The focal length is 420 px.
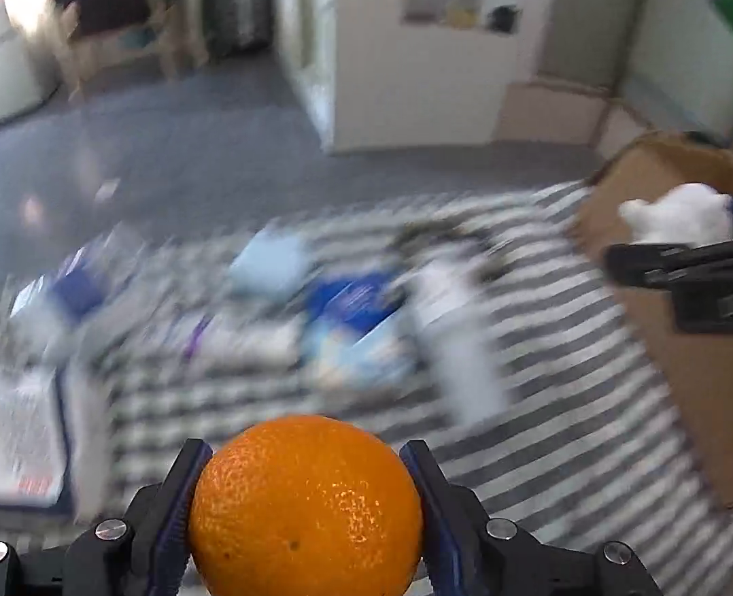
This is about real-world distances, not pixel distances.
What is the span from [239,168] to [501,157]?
0.922 meters

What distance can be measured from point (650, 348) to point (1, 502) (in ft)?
1.440

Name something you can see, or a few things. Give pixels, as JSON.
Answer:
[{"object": "figurine", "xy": [674, 214]}, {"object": "box", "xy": [729, 367]}]

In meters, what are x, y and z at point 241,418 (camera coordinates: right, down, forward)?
(-0.070, 0.068, 0.223)

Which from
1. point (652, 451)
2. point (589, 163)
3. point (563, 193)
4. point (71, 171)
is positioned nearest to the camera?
point (652, 451)

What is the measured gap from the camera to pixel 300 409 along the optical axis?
231 millimetres

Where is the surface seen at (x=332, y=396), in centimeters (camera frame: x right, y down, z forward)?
(-2.0, 5.7, 23.9)

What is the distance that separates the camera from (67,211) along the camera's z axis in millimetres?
1096

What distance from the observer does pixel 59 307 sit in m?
0.194

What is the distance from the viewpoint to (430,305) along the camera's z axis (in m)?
0.246

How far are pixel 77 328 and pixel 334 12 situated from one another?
1099 mm

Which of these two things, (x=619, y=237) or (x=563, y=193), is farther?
(x=563, y=193)

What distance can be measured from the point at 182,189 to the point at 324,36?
0.666 metres

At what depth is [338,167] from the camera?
1.275m

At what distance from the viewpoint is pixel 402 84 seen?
119.2cm

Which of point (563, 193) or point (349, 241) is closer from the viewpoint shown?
point (349, 241)

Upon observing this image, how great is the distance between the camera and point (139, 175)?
121.3cm

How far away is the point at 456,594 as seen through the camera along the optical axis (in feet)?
0.204
